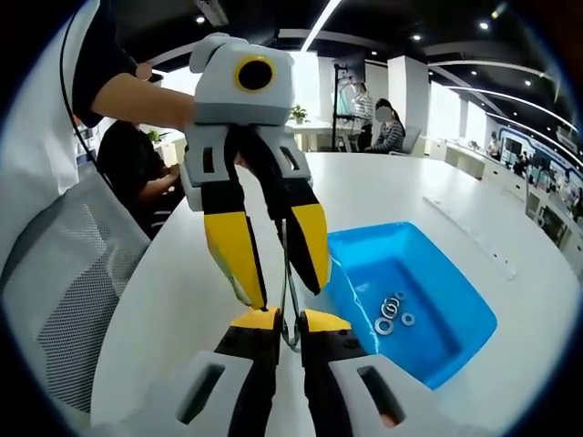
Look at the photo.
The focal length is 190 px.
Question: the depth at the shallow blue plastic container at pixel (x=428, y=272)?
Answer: 16.9 cm

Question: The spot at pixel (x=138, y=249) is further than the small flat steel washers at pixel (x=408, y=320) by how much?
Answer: 9.4 cm

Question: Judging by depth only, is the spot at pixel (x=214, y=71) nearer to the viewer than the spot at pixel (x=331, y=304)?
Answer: yes

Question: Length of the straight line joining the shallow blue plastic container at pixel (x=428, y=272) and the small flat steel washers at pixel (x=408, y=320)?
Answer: 5.9 cm

